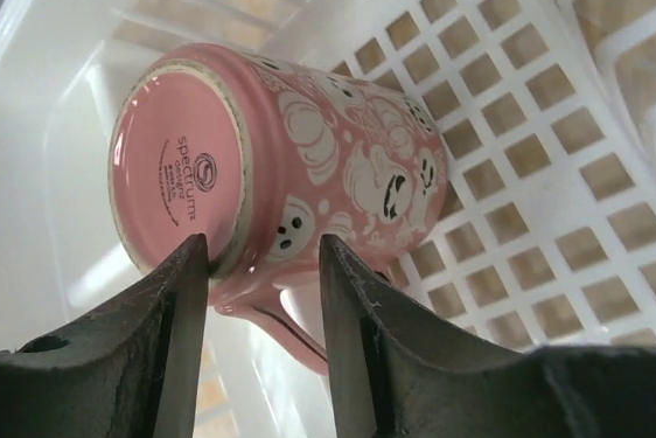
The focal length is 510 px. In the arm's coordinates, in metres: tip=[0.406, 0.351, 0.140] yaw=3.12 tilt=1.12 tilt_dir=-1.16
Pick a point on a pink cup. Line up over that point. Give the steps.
Pink cup: at (273, 153)
Going straight down, the gripper lands at: (265, 243)
Gap right in the image ≈ 0.008 m
Gap up in the image ≈ 0.025 m
Image right, in the arm's axes = (cos(yaw), sin(yaw)) = (cos(3.12), sin(3.12)) = (-1.000, 0.022)
Image up, in the arm's axes = (-sin(yaw), cos(yaw)) = (-0.022, -1.000)
Move = gap right × image right + gap up × image up = 0.008 × (-1.000, 0.022) + 0.025 × (-0.022, -1.000) = (-0.009, -0.025) m
Goal = tip + move = (0.406, 0.351) + (-0.009, -0.025) = (0.397, 0.326) m
Length of the move = √((-0.009)² + (-0.025)²) = 0.027 m
Lined up before moving (within 0.02 m)? 0.027 ≥ 0.02, so no
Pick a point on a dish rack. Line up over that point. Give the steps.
Dish rack: at (565, 103)
Going straight down, the gripper lands at: (265, 243)
Gap right in the image ≈ 0.061 m
Gap up in the image ≈ 0.051 m
Image right, in the arm's axes = (cos(yaw), sin(yaw)) = (cos(3.12), sin(3.12)) = (-1.000, 0.022)
Image up, in the arm's axes = (-sin(yaw), cos(yaw)) = (-0.022, -1.000)
Move = gap right × image right + gap up × image up = 0.061 × (-1.000, 0.022) + 0.051 × (-0.022, -1.000) = (-0.062, -0.050) m
Goal = tip + move = (0.406, 0.351) + (-0.062, -0.050) = (0.344, 0.301) m
Length of the move = √((-0.062)² + (-0.050)²) = 0.080 m
Lined up before moving (within 0.02 m)? 0.080 ≥ 0.02, so no
